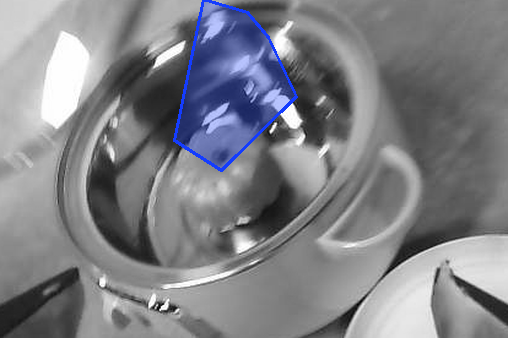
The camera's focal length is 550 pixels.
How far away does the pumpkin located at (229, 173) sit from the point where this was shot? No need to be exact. 388mm.
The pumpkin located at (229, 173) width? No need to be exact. 74mm.
